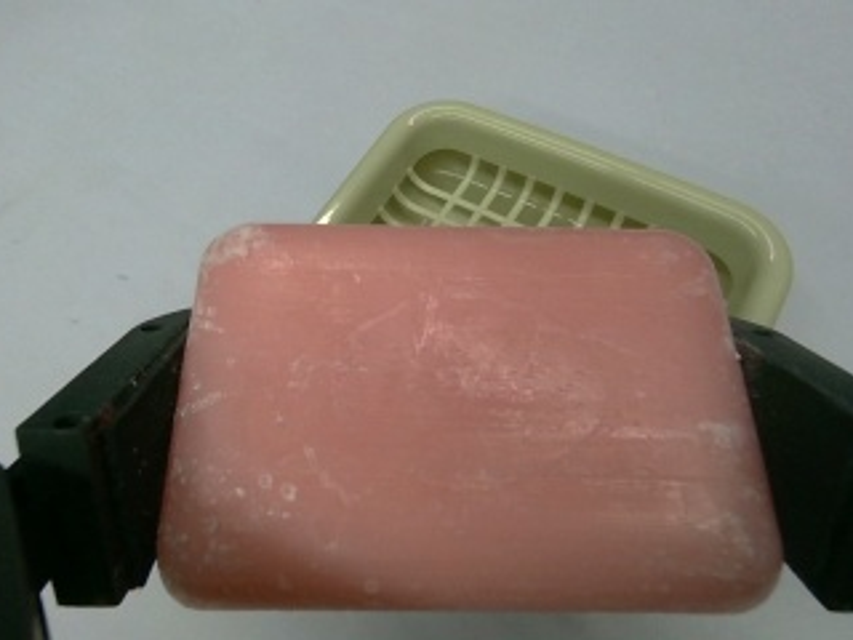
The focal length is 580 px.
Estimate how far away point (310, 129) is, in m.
0.232
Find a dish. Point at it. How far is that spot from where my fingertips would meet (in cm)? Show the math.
Where the fingertips would meet: at (444, 353), depth ~ 11.2 cm
Dish: at (579, 182), depth ~ 17.4 cm
Forward = object depth - fingertip depth = 17.4 - 11.2 = 6.2 cm
Right of the fingertips ~ 4.6 cm
Down from the fingertips ~ -4.8 cm
Distance = sqrt(forward**2 + right**2 + down**2) = sqrt(6.2**2 + 4.6**2 + (-4.8)**2) = 9.1 cm
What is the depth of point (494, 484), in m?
0.067
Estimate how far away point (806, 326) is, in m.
0.173
